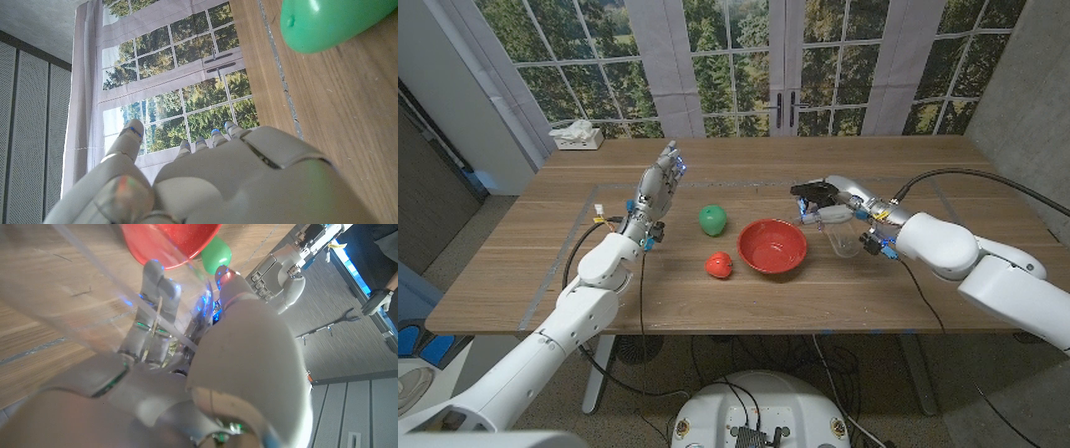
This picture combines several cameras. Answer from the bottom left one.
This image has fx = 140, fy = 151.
From this vantage point, how far off is the green fruit @ (216, 255)?
around 31 centimeters
Can you estimate how far point (352, 342) is from point (337, 368)?
around 38 centimeters
distance camera point (325, 353)
around 193 centimeters
What's nearer the camera in this picture, point (349, 253) or point (337, 368)?
point (349, 253)
